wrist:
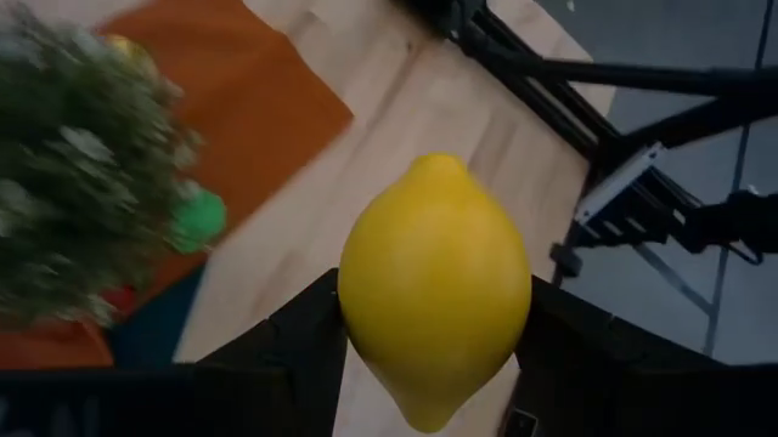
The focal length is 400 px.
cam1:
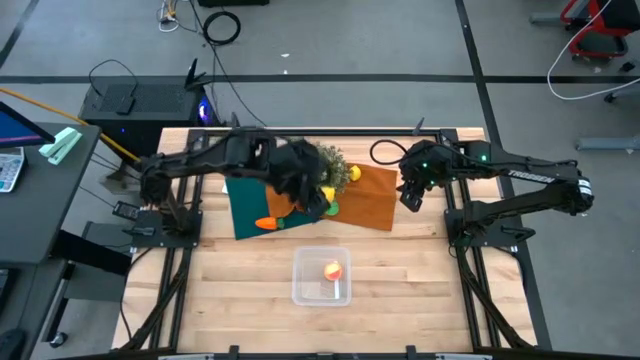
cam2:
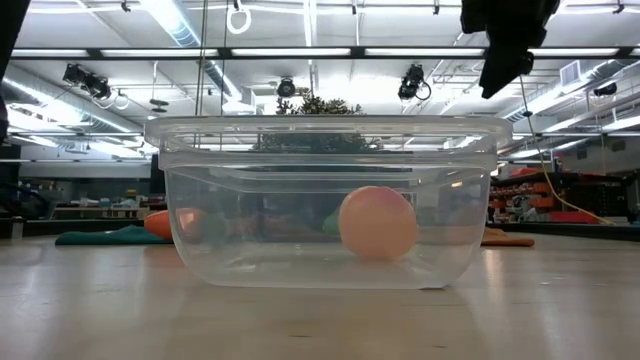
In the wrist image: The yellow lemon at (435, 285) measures 0.045 m across.
